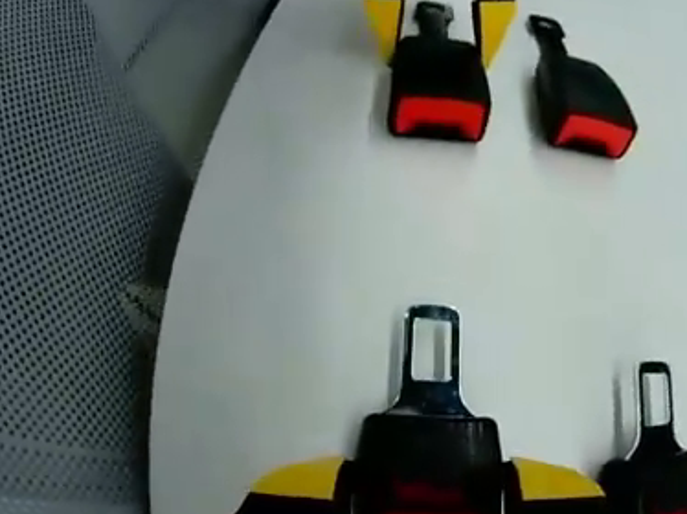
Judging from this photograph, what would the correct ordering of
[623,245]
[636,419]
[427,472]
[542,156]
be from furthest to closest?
[542,156], [623,245], [636,419], [427,472]

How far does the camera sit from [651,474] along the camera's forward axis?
99mm

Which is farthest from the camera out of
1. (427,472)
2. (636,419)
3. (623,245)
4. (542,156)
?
(542,156)

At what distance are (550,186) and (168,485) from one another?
9.38 inches

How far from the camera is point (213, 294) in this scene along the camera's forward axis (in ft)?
0.569

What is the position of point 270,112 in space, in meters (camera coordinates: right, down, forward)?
(-0.045, -0.085, 0.220)

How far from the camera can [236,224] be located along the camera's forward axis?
18.8 centimetres

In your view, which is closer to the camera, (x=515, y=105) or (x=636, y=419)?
(x=636, y=419)

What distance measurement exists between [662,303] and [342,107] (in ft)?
0.687

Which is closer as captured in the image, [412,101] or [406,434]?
[406,434]

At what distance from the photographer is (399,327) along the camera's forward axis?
0.526 ft

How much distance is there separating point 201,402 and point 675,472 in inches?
7.88

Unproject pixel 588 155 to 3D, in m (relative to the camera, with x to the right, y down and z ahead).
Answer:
(0.142, -0.063, 0.193)

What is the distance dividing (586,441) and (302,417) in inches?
4.81

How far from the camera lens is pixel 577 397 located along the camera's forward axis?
0.139m

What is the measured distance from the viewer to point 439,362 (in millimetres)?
151

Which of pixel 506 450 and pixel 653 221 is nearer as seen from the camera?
pixel 506 450

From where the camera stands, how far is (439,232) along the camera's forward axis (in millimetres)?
178

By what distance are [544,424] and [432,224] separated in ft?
0.342

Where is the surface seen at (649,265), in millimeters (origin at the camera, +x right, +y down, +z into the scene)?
(160, 3, 161)

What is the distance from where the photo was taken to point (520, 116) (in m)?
0.208

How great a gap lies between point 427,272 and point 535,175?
8.5cm

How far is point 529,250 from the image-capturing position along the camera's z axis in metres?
0.170
